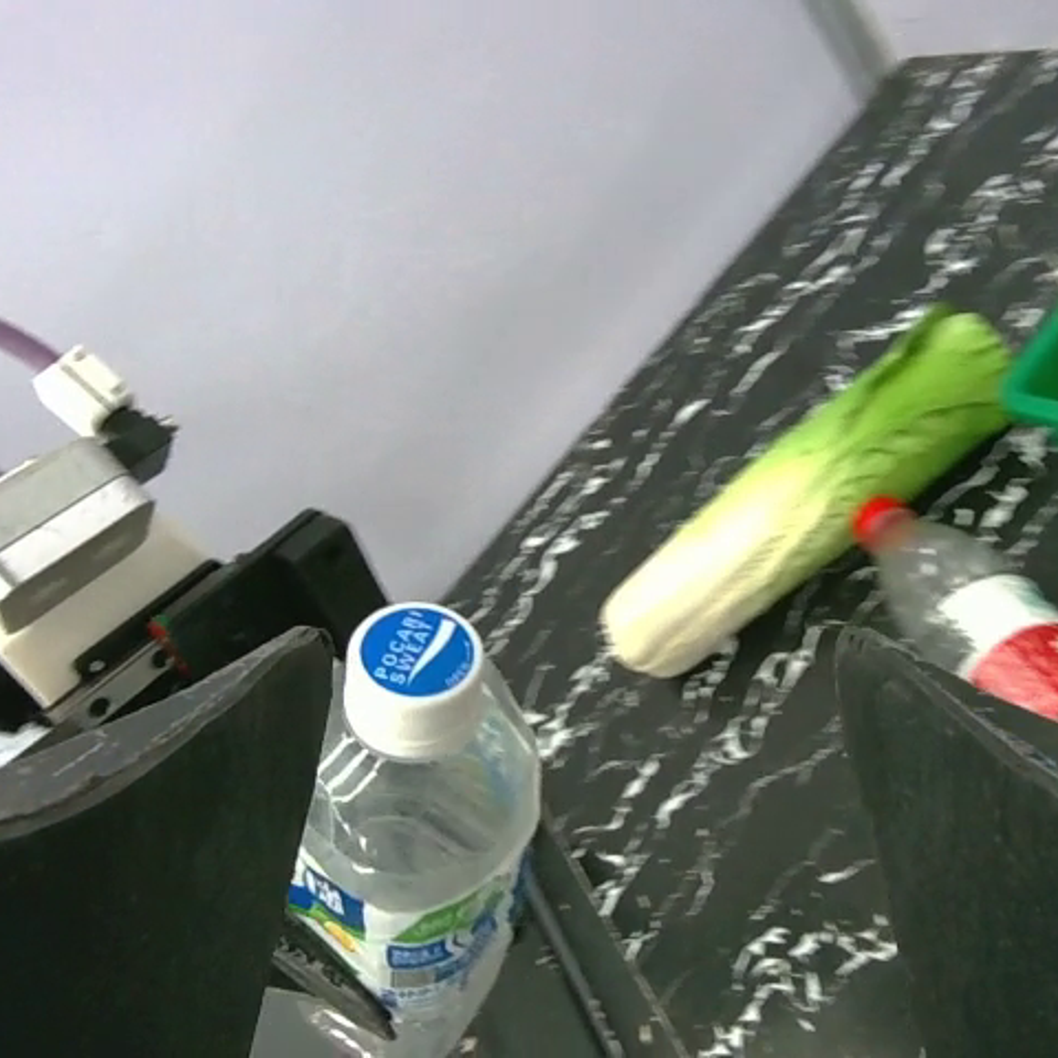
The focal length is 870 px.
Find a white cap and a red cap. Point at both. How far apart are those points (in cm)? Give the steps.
White cap: pixel (415, 695), depth ≈ 17.7 cm
Red cap: pixel (880, 508), depth ≈ 49.7 cm
Gap in the image plane ≈ 20.6 cm
Depth gap = 49.7 - 17.7 = 32.0 cm
Total distance = √(gap in the image plane² + depth gap²) = √(20.6² + 32.0²) = 38.1 cm
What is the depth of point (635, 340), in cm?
84.6
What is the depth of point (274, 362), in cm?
74.1
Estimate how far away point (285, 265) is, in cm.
71.3
